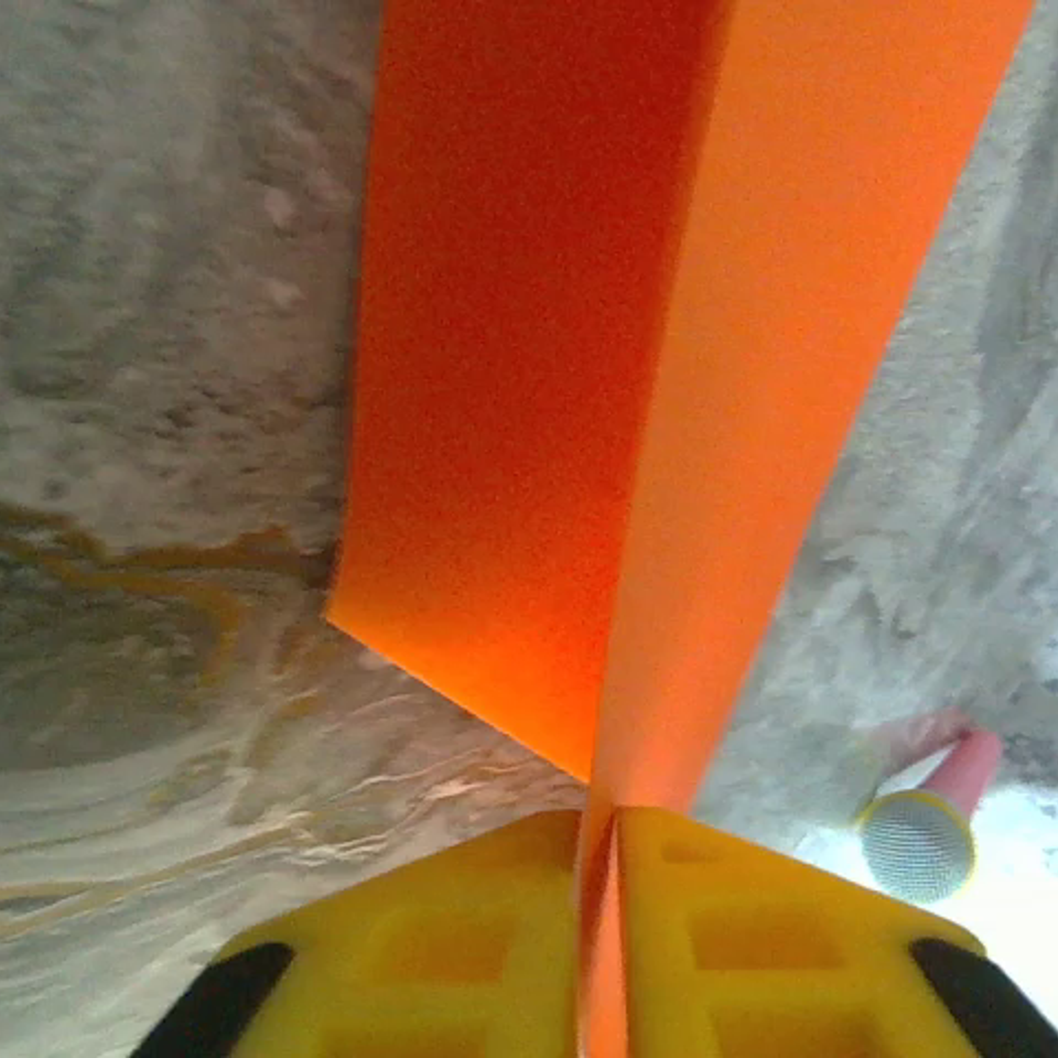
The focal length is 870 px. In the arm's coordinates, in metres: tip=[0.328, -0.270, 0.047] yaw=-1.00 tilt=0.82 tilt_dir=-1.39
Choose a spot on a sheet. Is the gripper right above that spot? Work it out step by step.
Sheet: at (527, 397)
Spot straight below the gripper: (415, 683)
Offset right in the picture ≈ 0.007 m
Offset up in the picture ≈ 0.048 m
Picture right, in the arm's axes = (cos(yaw), sin(yaw)) = (cos(-1.00), sin(-1.00)) = (0.540, -0.841)
Picture up, in the arm's axes = (-sin(yaw), cos(yaw)) = (0.841, 0.540)
Move = offset right × picture right + offset up × picture up = 0.007 × (0.540, -0.841) + 0.048 × (0.841, 0.540) = (0.044, 0.020) m
Goal = tip + move = (0.328, -0.270) + (0.044, 0.020) = (0.372, -0.250) m
Length of the move = √(0.044² + 0.020²) = 0.048 m
Lined up (within 0.02 m)? 0.048 ≥ 0.02, so no
